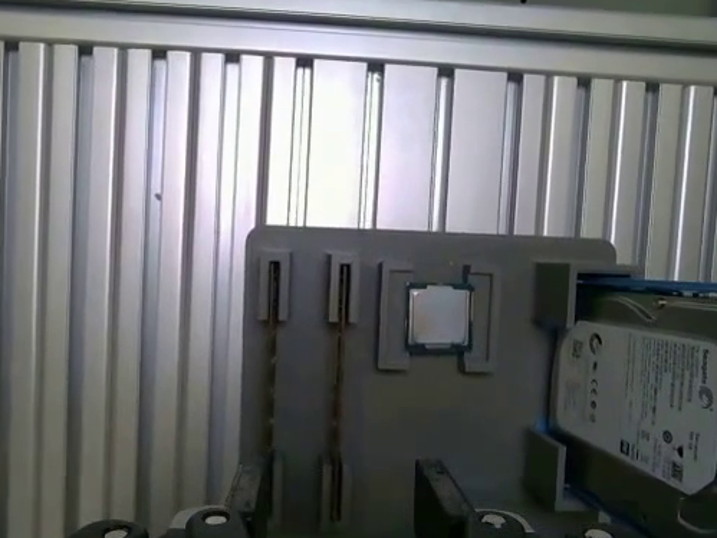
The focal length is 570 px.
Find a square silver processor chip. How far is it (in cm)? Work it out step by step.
Pixel: (438, 309)
Edges: (439, 284), (439, 353)
Size in the image = 353 − 284 = 69 px
Actual size ≈ 3.7 cm
Depth = focal length × actual size / size in the image = 570 × 3.7 / 69 = 30.6 cm
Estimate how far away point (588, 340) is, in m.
0.279
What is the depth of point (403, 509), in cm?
31.9
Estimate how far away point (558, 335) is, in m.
0.306
